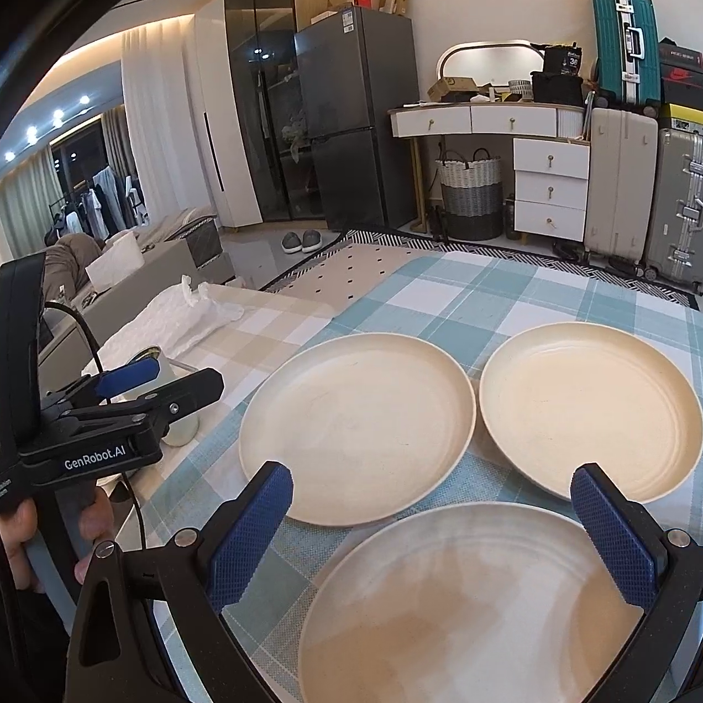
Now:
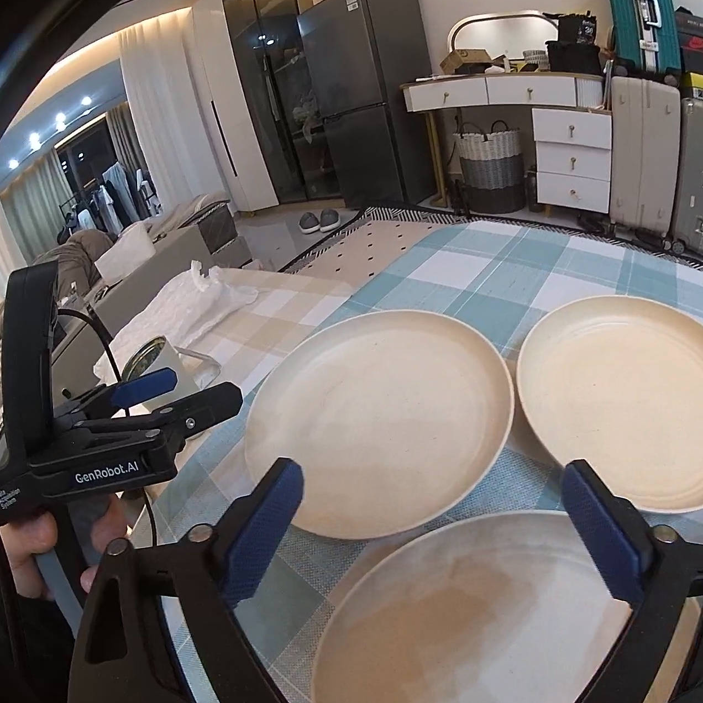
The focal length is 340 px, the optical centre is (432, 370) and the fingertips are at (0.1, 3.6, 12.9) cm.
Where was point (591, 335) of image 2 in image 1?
[549, 357]
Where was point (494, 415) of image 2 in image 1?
[459, 425]
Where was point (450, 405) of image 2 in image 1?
[421, 416]
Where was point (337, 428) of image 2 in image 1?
[320, 435]
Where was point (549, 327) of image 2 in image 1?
[510, 350]
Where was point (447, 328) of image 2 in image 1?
[421, 350]
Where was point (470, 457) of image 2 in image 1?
[438, 460]
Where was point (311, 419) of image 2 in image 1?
[297, 426]
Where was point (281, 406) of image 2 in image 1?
[269, 415]
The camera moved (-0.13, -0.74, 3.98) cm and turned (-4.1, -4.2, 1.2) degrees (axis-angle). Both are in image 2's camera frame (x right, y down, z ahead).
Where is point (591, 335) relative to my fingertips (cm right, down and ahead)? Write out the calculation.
In image 1: (549, 357)
Lens distortion: too large to triangulate
Depth by eye ≈ 29.0 cm
Right of the camera ≈ 14.8 cm
Down from the camera ≈ -3.3 cm
Offset = (right, down, depth) − fingertips = (14.8, -3.3, 29.0) − (0.1, 3.6, 12.9) = (14.7, -6.9, 16.1) cm
Would closing now pinch that exact spot? no
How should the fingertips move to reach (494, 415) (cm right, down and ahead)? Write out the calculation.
In image 1: (459, 425)
Lens distortion: small
Corrected for the turn = (459, 425) rotated by (4.1, 4.2, -1.2) degrees = (485, 400)
Parallax in y = 400 − 415 = -15 px
Pixels from centre = 400 − 370 = 30 px
Depth = (focal length × move down − pixels from centre × move ahead) ÷ parallax = (340 × (-0.74) − 30 × 3.98) ÷ (-15) = (-251.6 − 119.4) ÷ (-15) = -371 ÷ (-15) = 24.7 cm
Right of the camera = (x − centre x) × depth ÷ focal length = (494 − 432) × 24.7 ÷ 340 = 4.5 cm
Down from the camera = (y − centre y) × depth ÷ focal length = (415 − 370) × 24.7 ÷ 340 = 3.3 cm
Offset = (right, down, depth) − fingertips = (4.5, 3.3, 24.7) − (0.1, 3.6, 12.9) = (4.4, -0.3, 11.8) cm
Would closing now pinch that exact spot? no
